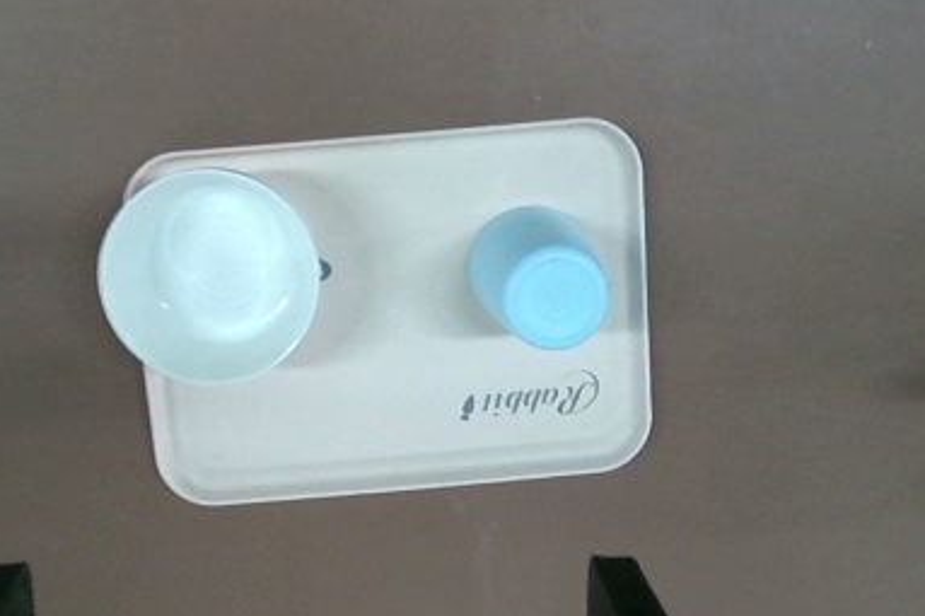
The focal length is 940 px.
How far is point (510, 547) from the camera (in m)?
0.594
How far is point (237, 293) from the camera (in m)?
0.546
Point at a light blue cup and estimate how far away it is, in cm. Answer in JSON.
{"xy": [537, 274], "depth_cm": 48.3}
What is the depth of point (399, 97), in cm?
54.9
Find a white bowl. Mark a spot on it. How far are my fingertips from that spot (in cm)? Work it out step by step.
Where the fingertips would meet: at (315, 577), depth ≈ 16.4 cm
White bowl: at (208, 259), depth ≈ 54.2 cm
Forward = object depth - fingertip depth = 54.2 - 16.4 = 37.8 cm
Right of the fingertips ≈ -8.5 cm
Down from the fingertips ≈ -4.1 cm
Total distance = sqrt(forward^2 + right^2 + down^2) = sqrt(37.8^2 + (-8.5)^2 + (-4.1)^2) = 39.0 cm
